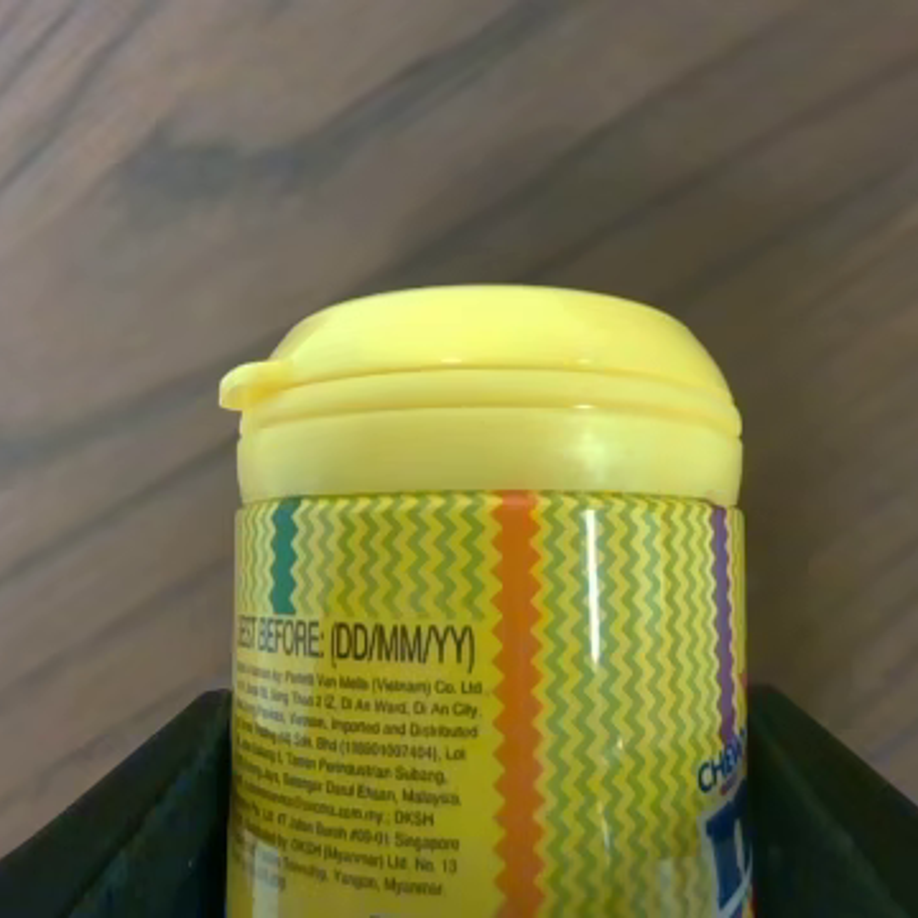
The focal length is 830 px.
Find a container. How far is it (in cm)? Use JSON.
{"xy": [490, 740], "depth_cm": 6.5}
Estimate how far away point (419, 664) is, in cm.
6.6
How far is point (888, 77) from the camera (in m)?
0.11
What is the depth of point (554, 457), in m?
0.07
